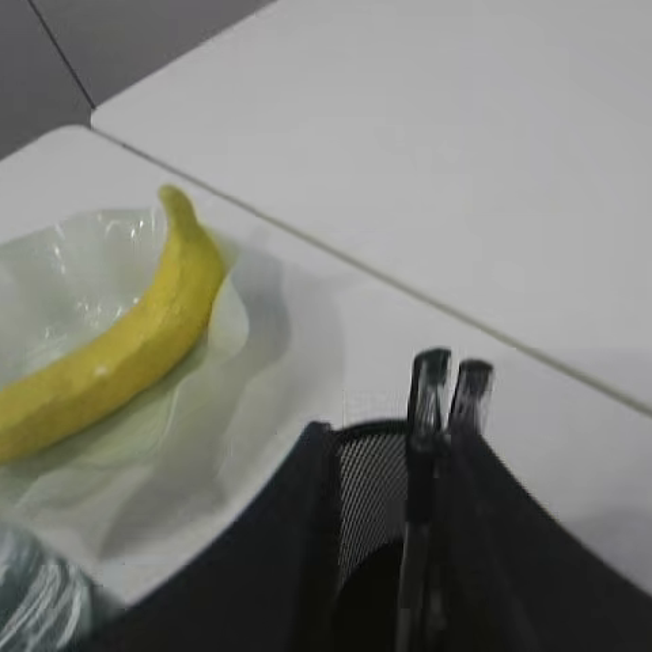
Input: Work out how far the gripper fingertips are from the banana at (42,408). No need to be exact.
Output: 30 centimetres.
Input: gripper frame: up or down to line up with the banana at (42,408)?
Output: Down.
